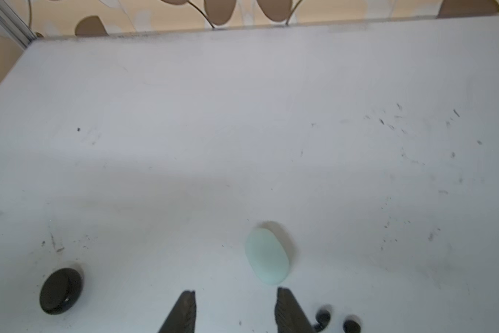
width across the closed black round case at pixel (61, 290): 5 cm
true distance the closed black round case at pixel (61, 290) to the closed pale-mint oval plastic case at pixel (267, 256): 25 cm
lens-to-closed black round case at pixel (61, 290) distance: 30 cm
